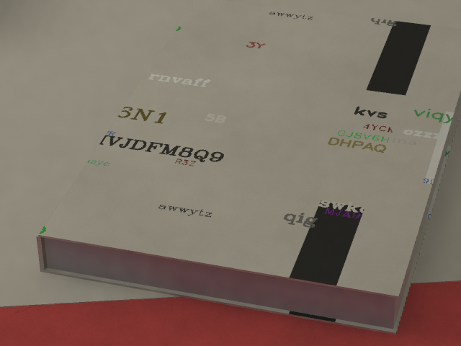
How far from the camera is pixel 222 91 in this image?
66.7cm

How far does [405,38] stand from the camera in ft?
2.321

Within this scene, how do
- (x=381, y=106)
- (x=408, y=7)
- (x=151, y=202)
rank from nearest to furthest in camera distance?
(x=151, y=202) < (x=381, y=106) < (x=408, y=7)

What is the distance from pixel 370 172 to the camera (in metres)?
0.608

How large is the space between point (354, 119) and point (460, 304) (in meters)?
0.118

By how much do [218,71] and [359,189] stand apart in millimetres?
119

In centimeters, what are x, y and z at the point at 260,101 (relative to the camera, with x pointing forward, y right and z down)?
(65.9, 1.4, -3.4)

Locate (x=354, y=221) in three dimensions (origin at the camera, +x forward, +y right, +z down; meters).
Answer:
(0.579, 0.051, 0.020)

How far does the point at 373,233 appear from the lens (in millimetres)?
571

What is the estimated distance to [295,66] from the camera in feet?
2.249

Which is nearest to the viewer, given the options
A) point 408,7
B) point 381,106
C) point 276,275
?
point 276,275

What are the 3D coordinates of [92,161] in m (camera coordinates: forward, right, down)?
(0.619, -0.061, -0.005)

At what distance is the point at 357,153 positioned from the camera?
62.1cm

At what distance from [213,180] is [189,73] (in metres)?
0.093

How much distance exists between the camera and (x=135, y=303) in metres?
0.568

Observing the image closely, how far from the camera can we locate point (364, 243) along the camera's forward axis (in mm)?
566

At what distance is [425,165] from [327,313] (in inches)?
3.73

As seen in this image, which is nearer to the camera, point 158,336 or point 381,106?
point 158,336

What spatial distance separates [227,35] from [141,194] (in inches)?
5.71

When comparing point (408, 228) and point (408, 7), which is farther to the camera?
point (408, 7)

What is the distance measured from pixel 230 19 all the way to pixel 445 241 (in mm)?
193

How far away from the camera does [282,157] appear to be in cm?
61.9
